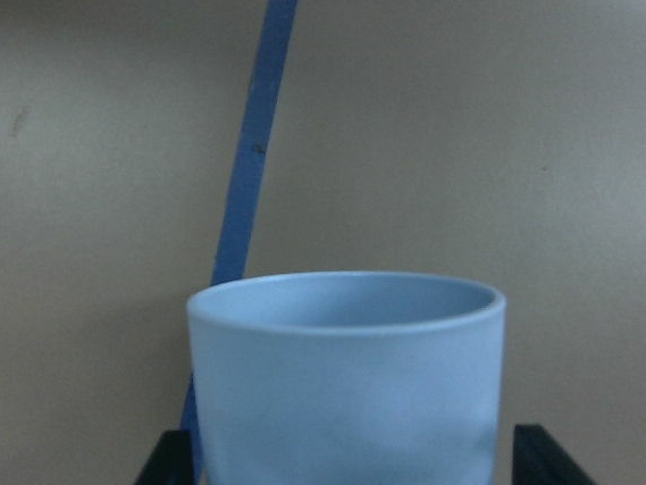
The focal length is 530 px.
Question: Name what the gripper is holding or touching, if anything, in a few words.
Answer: A light blue cup, between its fingers

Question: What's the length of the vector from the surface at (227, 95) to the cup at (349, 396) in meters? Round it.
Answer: 0.11m

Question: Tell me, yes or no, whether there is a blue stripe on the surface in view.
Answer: Yes, there is.

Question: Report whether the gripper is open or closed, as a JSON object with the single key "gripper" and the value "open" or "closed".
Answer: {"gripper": "open"}

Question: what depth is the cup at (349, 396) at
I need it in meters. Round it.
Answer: 0.11m

